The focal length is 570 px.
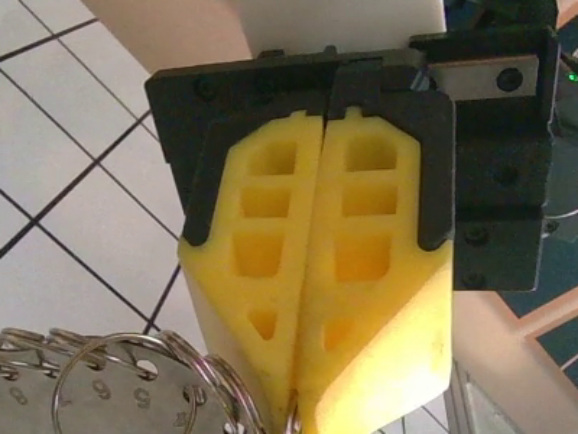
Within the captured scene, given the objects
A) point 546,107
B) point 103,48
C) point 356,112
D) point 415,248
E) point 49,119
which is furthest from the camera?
point 103,48

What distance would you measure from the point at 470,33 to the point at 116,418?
0.12 meters

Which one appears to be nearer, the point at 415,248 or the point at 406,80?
the point at 415,248

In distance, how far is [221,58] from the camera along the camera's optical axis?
678 millimetres

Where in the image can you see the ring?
(288,430)

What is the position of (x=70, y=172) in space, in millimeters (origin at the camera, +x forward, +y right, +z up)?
(413, -159, 32)

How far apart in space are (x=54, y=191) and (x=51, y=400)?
0.983ft

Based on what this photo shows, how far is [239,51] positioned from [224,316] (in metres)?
0.61

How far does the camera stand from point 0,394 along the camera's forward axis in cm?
11.5

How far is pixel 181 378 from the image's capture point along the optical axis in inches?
4.43

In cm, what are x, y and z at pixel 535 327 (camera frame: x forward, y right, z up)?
(80.7, 34.9, -15.7)

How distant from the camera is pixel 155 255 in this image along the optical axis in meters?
0.43

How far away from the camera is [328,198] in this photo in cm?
11.1

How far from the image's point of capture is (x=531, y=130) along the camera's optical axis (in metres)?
0.15

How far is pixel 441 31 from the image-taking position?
5.98 inches

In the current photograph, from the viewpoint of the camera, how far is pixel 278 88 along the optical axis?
14.6 centimetres

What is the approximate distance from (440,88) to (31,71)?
39.3cm
